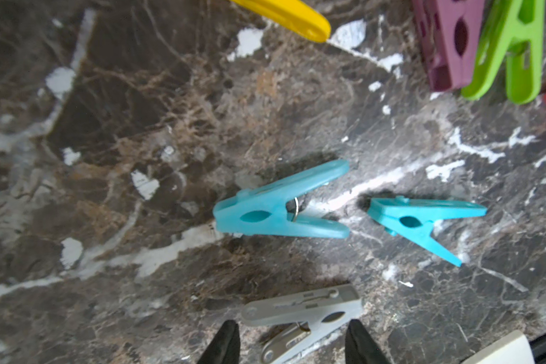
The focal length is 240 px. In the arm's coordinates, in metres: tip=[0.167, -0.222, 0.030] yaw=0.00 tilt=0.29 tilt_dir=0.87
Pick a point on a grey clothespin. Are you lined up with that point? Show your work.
Grey clothespin: at (302, 321)
Going straight down, the gripper lands at: (287, 316)
Error right in the image ≈ 0.007 m
Error up in the image ≈ -0.003 m
Image right, in the arm's axes = (cos(yaw), sin(yaw)) = (cos(0.00), sin(0.00)) = (1.000, 0.000)
Image up, in the arm's axes = (-sin(yaw), cos(yaw)) = (0.000, 1.000)
Move = error right * image right + error up * image up = 0.007 * (1.000, 0.000) + (-0.003) * (0.000, 1.000) = (0.007, -0.003) m
New position = tip + move = (0.167, -0.222) + (0.007, -0.003) = (0.174, -0.225) m
Distance to move = sqrt(0.007^2 + (-0.003)^2) = 0.008 m
Lined up (within 0.02 m)? 0.008 < 0.02, so yes
